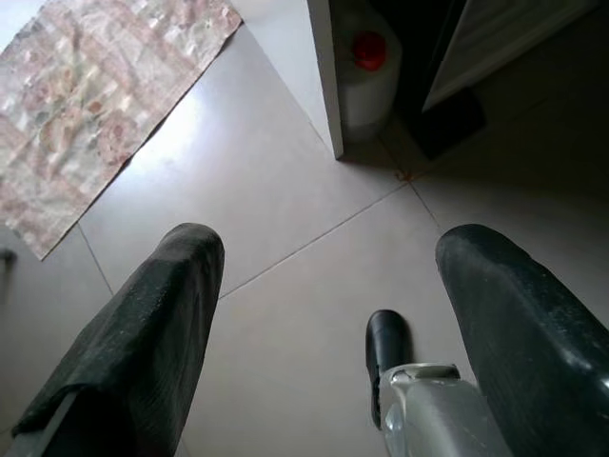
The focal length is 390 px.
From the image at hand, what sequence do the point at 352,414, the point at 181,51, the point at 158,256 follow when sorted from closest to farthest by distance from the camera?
the point at 158,256, the point at 352,414, the point at 181,51

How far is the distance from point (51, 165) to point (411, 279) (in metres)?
0.741

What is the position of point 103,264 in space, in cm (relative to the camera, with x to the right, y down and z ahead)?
(-39.7, 6.9, 75.0)

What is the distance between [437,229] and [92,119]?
2.306ft

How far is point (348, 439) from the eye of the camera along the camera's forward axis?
646 mm

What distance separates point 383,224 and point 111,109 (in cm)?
58.2

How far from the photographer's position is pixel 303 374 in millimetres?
670

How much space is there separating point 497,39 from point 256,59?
41.6 cm

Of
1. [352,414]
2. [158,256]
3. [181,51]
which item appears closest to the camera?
[158,256]

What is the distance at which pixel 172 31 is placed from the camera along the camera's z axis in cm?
76.5

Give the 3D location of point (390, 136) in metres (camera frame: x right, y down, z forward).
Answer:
(0.147, -0.163, 0.681)

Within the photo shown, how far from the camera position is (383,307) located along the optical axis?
2.165 ft

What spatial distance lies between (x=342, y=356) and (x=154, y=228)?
1.382 feet

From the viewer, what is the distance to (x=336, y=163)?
69.3cm

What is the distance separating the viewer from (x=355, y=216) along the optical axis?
2.232 ft

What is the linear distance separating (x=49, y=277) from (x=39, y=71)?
432 millimetres

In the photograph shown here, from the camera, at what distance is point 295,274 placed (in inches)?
27.08

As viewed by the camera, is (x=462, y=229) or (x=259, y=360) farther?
(x=259, y=360)

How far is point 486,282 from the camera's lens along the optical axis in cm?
7.8

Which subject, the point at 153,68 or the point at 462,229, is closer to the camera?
the point at 462,229

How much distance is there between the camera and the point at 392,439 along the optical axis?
0.344 m

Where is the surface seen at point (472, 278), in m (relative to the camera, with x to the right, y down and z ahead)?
(0.036, 0.011, 0.084)

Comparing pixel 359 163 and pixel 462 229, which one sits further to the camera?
pixel 359 163
